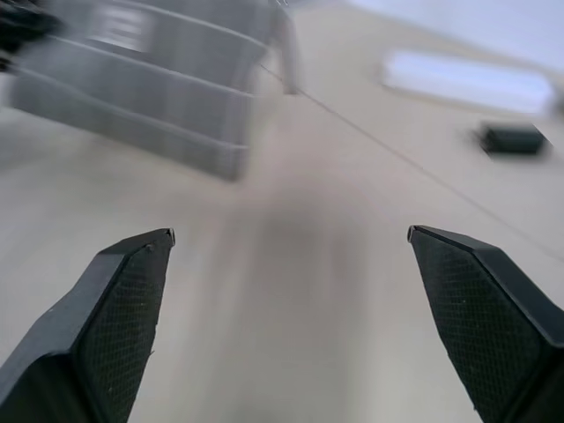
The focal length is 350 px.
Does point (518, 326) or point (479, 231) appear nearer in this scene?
point (518, 326)

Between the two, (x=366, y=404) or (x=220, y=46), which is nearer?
(x=366, y=404)

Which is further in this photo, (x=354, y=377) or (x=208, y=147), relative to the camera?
(x=208, y=147)

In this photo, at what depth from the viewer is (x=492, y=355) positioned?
67 millimetres

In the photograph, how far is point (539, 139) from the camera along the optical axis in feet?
1.066

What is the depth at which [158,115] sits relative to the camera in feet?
0.895

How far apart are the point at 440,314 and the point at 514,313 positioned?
0.027 metres

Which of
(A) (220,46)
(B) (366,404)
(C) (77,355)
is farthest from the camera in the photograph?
(A) (220,46)

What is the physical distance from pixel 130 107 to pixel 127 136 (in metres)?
0.026

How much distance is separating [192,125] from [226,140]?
1.12 inches

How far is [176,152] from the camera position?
0.945 ft

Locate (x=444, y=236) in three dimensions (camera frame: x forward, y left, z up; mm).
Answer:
(87, -42, -6)

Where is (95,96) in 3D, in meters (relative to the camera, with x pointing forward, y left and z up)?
(0.268, 0.141, 0.089)

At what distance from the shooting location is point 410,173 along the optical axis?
30.4cm

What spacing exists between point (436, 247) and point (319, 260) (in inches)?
5.48

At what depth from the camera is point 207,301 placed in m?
0.207

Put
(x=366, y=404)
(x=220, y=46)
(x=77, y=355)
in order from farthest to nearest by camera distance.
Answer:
(x=220, y=46)
(x=366, y=404)
(x=77, y=355)

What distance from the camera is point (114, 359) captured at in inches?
2.55

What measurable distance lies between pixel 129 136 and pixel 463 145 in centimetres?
30.8

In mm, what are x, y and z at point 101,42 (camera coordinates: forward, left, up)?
(252, 129, 123)

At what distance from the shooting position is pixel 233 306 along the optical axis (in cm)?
20.4

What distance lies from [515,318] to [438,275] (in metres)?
0.028

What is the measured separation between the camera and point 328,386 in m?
0.167
